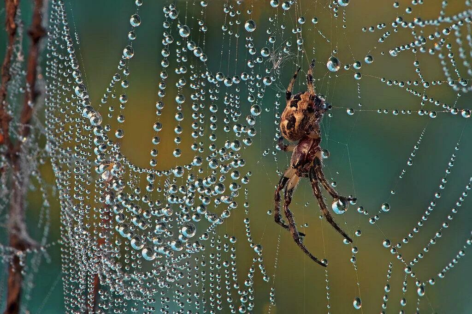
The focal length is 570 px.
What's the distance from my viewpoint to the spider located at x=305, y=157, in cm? 6.2 centimeters
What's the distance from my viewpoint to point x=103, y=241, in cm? 7.7 centimeters
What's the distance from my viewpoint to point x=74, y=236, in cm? 7.8 centimeters
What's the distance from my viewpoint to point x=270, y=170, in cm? 8.7 centimeters
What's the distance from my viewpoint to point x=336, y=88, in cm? 8.5 centimeters
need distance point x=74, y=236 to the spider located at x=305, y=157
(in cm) 3.5 centimeters
